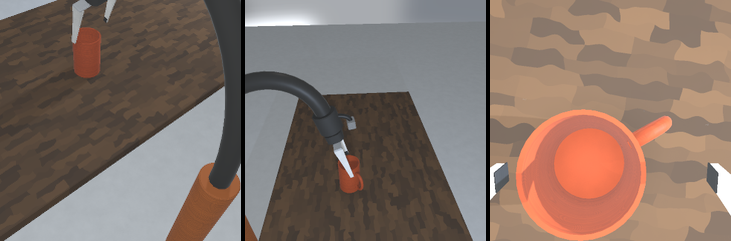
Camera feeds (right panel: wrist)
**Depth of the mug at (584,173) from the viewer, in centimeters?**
Approximately 26.0 cm.

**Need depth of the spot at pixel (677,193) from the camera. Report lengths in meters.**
I'd say 0.266 m.

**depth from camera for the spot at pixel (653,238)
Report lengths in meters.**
Roughly 0.261 m.

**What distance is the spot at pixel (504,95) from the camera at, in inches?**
The camera is 10.6 in from the spot at pixel (504,95).

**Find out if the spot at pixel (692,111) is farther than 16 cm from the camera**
yes

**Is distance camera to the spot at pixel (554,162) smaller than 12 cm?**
no

